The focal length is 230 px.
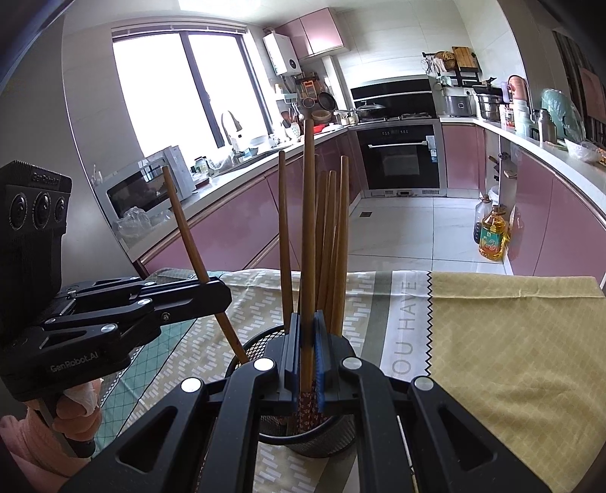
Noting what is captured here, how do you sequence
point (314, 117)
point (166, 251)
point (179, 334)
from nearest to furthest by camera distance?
point (179, 334)
point (166, 251)
point (314, 117)

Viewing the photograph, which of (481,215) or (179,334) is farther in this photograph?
(481,215)

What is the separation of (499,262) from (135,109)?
2.50 metres

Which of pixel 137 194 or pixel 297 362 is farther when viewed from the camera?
pixel 137 194

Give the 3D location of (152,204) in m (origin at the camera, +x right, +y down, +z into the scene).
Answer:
(-0.610, -0.234, 0.767)

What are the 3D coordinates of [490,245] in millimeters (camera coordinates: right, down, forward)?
(1154, -107, 1110)

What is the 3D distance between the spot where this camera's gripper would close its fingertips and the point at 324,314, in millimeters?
14

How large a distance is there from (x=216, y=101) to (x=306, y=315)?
2.07m

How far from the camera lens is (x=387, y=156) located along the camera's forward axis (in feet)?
6.50

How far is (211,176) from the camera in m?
1.33

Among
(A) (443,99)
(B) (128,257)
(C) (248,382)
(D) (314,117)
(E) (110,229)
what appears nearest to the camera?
(C) (248,382)

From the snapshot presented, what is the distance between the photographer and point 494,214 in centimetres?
103.8

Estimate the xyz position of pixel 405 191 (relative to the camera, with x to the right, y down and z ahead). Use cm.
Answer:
(101.6, -72.1, 212.5)

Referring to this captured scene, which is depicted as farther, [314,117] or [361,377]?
[314,117]

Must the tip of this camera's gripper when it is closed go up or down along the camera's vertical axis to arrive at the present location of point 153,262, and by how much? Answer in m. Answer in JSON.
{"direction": "up", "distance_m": 0.038}

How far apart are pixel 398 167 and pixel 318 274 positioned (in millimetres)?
2273

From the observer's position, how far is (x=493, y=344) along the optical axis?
0.566ft

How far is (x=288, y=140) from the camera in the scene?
2.07 meters

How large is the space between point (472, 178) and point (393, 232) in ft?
3.45

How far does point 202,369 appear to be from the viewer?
264 mm

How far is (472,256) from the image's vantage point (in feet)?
4.07

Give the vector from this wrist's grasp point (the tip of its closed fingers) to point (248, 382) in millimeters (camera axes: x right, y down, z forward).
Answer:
(-20, 4, -60)

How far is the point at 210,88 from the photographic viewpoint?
55.42 inches

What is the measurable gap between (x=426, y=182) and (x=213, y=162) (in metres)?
1.90

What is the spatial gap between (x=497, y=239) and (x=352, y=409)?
5.034 feet

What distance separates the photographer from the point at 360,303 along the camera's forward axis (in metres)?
0.28

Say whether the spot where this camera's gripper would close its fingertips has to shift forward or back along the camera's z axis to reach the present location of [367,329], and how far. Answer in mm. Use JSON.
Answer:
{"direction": "forward", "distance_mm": 122}
